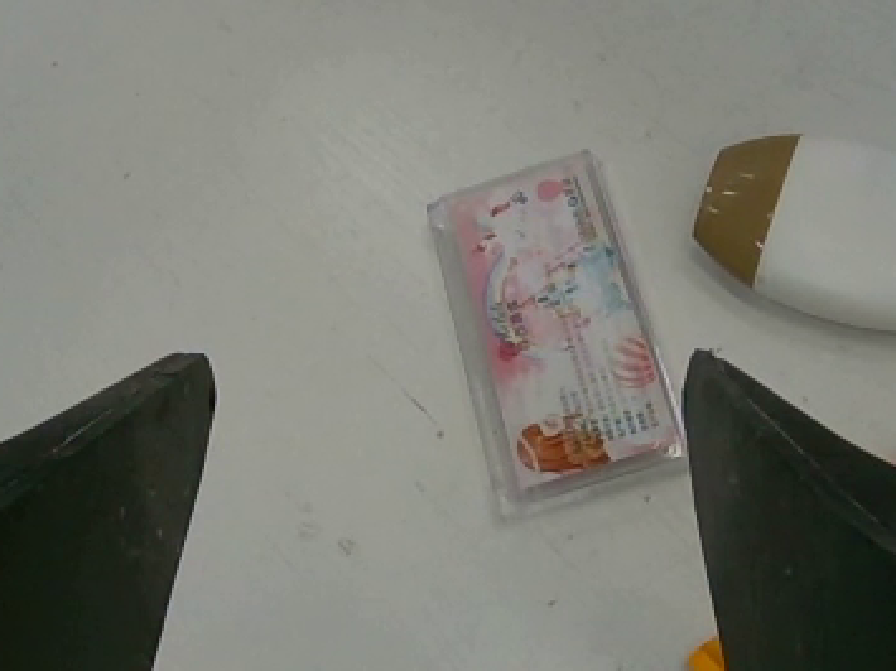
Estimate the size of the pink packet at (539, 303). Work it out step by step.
True span: about 11.4 cm
Edges: (500, 176), (595, 485)
Span in the image = sqrt((595 - 500)^2 + (485 - 176)^2) = 323 px
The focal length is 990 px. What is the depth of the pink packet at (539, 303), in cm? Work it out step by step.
Distance = focal length * true span / span in the image = 990 * 11.4 / 323 = 34.9 cm
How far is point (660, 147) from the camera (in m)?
0.359
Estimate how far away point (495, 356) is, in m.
0.329
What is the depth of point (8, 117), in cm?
44.9
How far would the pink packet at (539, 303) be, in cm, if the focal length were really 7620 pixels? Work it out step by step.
Distance = focal length * true span / span in the image = 7620 * 11.4 / 323 = 268.9 cm
